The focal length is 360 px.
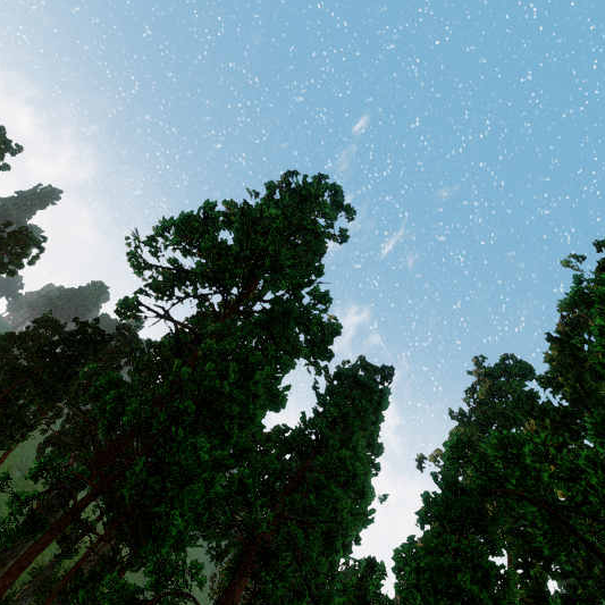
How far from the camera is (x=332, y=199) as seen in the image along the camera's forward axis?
4727 cm

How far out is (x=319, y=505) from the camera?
1890 centimetres

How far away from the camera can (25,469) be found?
2504 inches

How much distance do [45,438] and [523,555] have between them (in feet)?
180

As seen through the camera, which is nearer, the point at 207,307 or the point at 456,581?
the point at 456,581

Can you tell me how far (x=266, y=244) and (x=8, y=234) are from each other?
43766mm

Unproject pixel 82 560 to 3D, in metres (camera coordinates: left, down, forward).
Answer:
(17.18, 19.99, 28.24)

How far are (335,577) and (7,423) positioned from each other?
29789 mm

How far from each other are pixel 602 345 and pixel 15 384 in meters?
43.3

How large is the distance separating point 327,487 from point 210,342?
1070 cm

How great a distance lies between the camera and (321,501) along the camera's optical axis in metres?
19.1

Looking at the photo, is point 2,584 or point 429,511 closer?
point 2,584

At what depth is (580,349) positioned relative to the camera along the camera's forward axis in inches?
2070

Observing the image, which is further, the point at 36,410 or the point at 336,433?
the point at 36,410

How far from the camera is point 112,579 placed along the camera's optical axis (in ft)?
51.9

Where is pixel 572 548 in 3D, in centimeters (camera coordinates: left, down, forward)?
(-982, 895, 1351)

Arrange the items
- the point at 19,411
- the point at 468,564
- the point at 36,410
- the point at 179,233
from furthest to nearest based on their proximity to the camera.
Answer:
the point at 36,410 → the point at 19,411 → the point at 179,233 → the point at 468,564

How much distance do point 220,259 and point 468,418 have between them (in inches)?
1803

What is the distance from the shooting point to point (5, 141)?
199ft

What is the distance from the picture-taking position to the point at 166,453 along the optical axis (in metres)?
21.2

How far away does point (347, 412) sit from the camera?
82.8 ft

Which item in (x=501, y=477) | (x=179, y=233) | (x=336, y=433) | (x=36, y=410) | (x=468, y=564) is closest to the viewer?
(x=468, y=564)

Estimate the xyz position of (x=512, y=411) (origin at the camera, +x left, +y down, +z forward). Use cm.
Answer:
(-2942, 1522, 5173)
